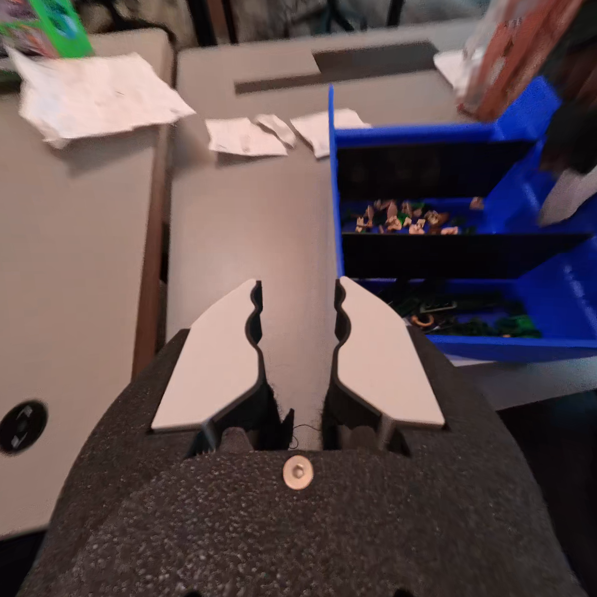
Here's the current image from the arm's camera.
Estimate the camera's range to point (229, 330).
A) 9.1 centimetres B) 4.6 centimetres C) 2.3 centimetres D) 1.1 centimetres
A
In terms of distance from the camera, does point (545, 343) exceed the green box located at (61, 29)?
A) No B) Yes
A
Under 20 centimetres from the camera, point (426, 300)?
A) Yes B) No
B
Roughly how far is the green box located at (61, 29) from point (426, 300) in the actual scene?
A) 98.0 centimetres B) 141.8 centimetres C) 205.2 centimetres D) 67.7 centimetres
D
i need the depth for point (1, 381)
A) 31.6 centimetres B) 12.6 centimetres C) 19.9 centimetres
C
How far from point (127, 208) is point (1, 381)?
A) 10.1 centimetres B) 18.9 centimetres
B
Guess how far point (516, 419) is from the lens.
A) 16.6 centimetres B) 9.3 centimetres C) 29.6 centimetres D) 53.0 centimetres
C
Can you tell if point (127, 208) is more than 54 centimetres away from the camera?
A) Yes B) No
B
